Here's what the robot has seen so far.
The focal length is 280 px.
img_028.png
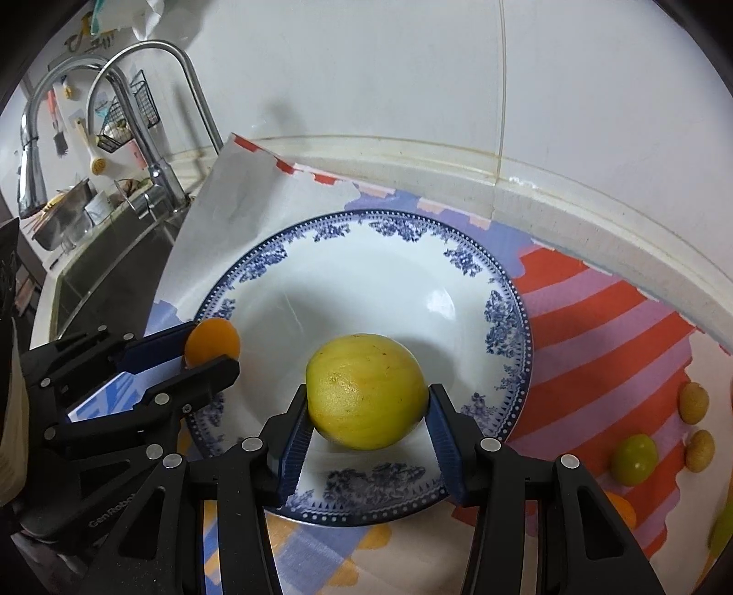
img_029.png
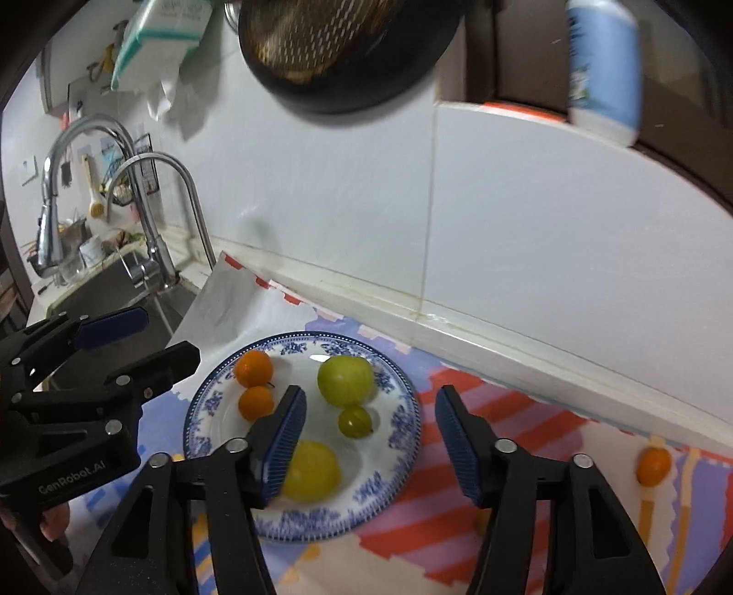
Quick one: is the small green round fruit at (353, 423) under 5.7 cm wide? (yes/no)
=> yes
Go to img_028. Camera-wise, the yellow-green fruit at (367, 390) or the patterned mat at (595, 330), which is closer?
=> the yellow-green fruit
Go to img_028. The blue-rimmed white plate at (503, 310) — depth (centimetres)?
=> I'd say 15.2 cm.
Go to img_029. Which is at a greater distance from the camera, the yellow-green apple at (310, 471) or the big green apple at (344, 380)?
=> The big green apple lies farther out.
